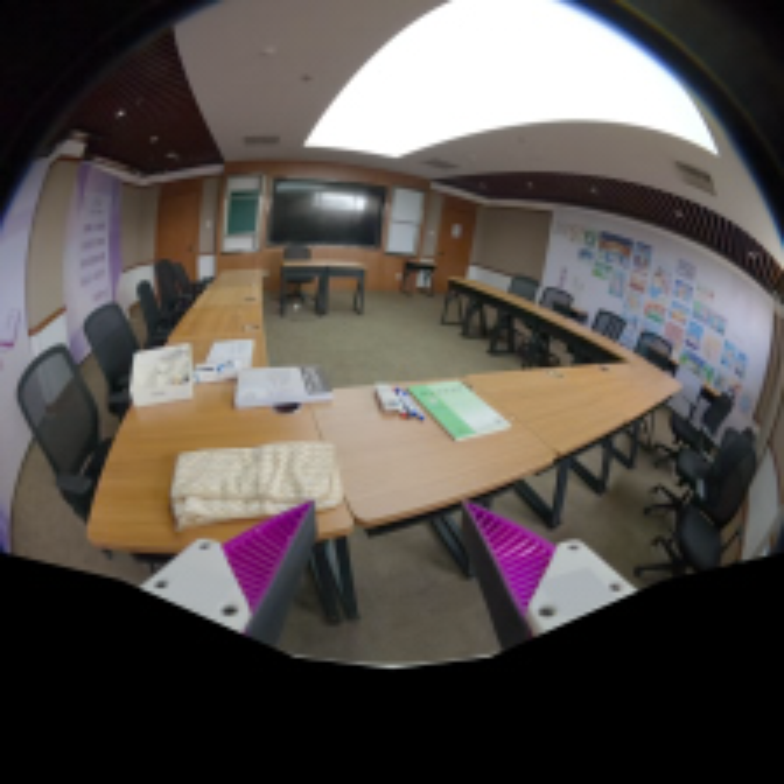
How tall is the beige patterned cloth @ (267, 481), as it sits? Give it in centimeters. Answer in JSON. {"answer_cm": 4}
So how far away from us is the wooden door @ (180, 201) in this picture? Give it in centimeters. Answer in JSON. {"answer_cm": 376}
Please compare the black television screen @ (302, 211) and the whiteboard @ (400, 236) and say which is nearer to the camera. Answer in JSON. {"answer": "black television screen"}
